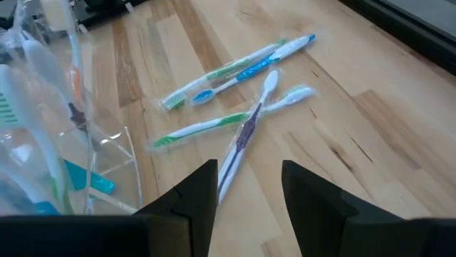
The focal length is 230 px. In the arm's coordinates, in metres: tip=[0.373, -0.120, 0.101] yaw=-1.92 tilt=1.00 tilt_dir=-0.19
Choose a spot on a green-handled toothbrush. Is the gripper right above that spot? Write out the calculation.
Green-handled toothbrush: at (300, 92)
Where the gripper would land: (271, 225)
Error right in the image ≈ 0.047 m
Error up in the image ≈ 0.133 m
Image right, in the arm's axes = (cos(yaw), sin(yaw)) = (cos(-1.92), sin(-1.92)) = (-0.342, -0.940)
Image up, in the arm's axes = (-sin(yaw), cos(yaw)) = (0.940, -0.342)
Move = error right * image right + error up * image up = 0.047 * (-0.342, -0.940) + 0.133 * (0.940, -0.342) = (0.109, -0.090) m
Goal = tip + move = (0.373, -0.120) + (0.109, -0.090) = (0.482, -0.210) m
Length of the move = sqrt(0.109^2 + (-0.090)^2) = 0.141 m
Lined up (within 0.02 m)? 0.141 >= 0.02, so no
